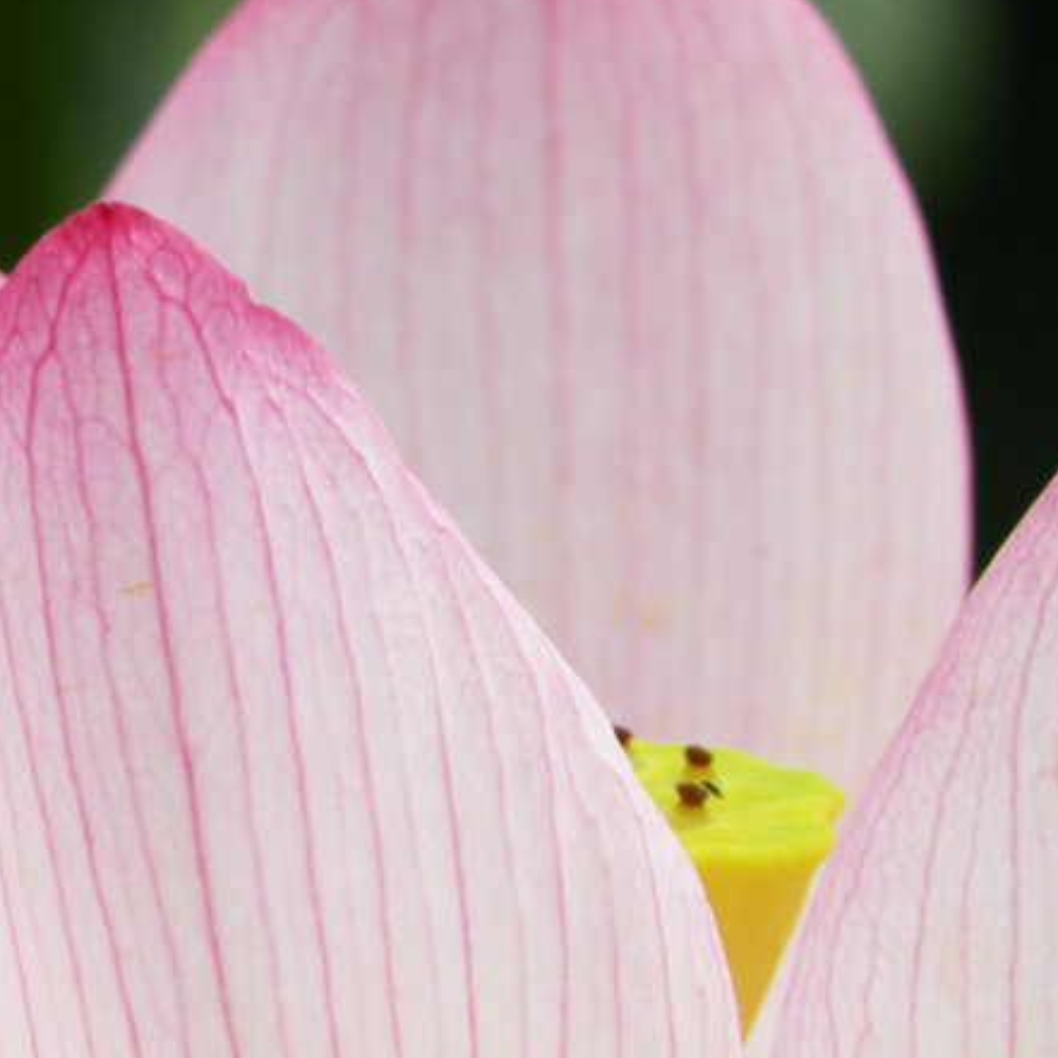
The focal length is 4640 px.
Q1. Compute the depth of the white and pink petal @ column 257, row 797 in camera coordinates. Use meters.
A1. ~0.325 meters.

Q2. How far does the yellow seed pod @ column 742, row 845 sit from the white and pink petal @ column 257, row 797? Use meters.
A2. ~0.070 meters.

